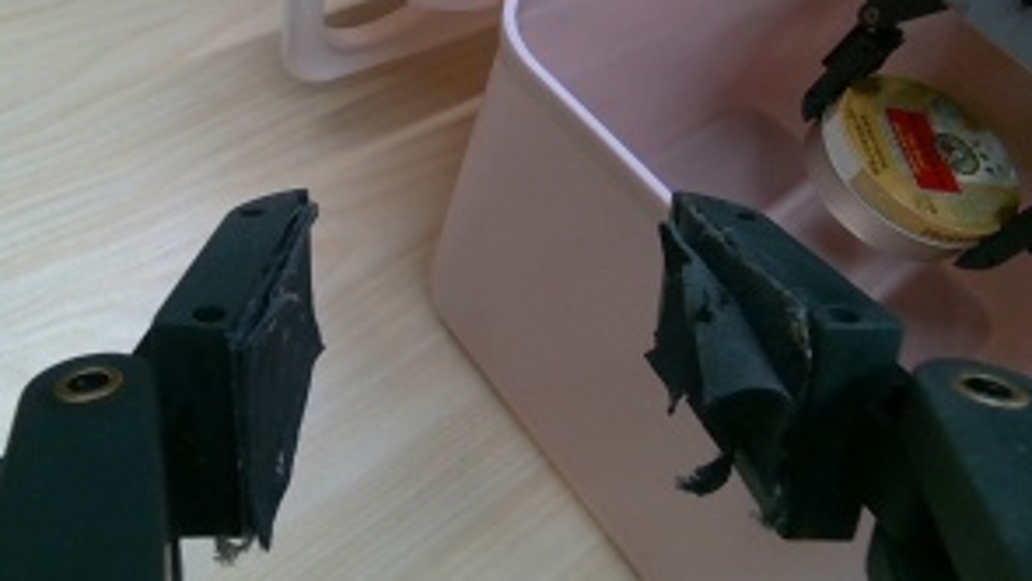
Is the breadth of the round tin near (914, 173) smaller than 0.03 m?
Nope.
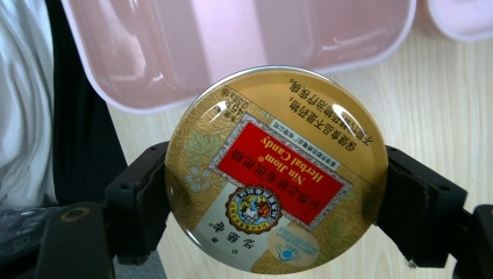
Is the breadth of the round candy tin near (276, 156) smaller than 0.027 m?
Nope.
